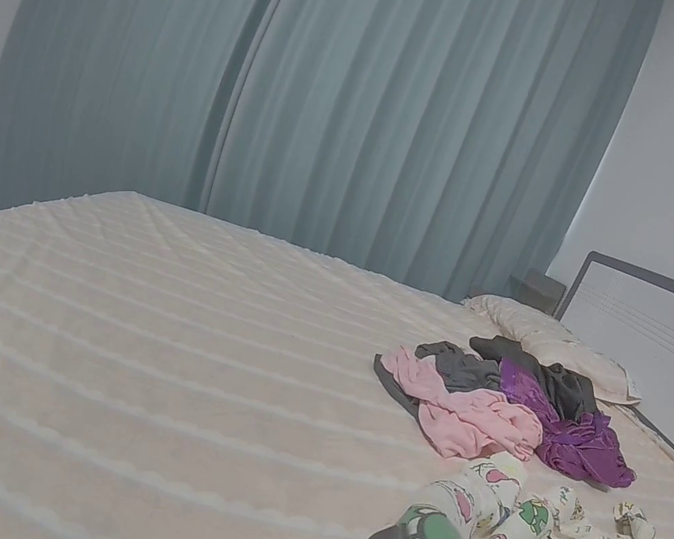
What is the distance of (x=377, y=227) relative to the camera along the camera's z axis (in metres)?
1.647

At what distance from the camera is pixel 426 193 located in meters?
1.605

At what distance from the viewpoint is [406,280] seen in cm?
170.2

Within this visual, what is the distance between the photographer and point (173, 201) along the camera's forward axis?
1.649 metres

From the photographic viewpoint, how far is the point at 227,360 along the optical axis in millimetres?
492

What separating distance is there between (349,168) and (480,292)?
904 millimetres

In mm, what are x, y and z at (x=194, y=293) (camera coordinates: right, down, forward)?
(-277, 39, 678)

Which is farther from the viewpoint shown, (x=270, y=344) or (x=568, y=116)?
(x=568, y=116)

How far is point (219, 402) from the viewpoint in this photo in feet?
1.305

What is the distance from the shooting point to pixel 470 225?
5.335 feet

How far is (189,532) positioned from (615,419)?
104.8cm

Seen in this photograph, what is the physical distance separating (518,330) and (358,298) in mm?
524

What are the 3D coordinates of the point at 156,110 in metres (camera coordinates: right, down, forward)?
(-0.849, -0.759, 1.580)

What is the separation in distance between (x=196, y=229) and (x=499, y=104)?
1393 mm

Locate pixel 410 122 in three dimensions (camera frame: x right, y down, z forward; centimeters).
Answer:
(30.5, -66.6, 154.4)

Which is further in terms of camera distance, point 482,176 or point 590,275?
point 482,176

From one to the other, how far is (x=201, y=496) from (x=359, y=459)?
0.184 meters

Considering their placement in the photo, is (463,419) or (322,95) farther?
(322,95)

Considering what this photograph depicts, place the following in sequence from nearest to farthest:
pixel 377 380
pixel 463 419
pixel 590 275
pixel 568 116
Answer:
1. pixel 463 419
2. pixel 377 380
3. pixel 590 275
4. pixel 568 116

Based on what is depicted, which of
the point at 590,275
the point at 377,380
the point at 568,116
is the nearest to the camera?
the point at 377,380

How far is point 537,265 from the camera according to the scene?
1.693 m

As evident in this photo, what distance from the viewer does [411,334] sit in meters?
0.851

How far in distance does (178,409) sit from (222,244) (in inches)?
30.54
